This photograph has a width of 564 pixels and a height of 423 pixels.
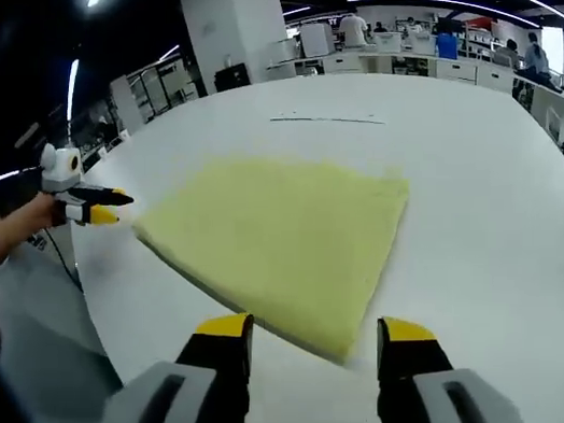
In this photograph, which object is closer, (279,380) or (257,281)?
(279,380)

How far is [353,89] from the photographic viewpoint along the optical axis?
0.610m

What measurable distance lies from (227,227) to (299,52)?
2853mm

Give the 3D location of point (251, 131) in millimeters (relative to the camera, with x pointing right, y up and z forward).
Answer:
(-76, 188, 512)

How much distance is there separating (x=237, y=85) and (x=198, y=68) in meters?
1.035

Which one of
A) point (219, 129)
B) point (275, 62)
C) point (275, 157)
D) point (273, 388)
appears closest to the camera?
point (273, 388)

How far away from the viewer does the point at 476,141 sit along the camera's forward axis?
0.271 meters

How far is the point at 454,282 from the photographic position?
141mm

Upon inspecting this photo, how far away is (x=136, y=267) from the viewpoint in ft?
0.881

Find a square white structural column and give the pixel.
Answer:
(231,18)

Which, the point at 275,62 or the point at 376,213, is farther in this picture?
the point at 275,62

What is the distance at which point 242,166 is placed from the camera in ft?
1.207

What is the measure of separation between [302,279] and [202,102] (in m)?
1.285

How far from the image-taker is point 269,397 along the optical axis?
0.414ft

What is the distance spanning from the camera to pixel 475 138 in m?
0.279

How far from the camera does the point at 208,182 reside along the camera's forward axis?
1.190 feet

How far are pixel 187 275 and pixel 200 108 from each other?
3.451 ft

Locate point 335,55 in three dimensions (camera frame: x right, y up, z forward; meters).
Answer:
(0.498, 1.609, 1.881)
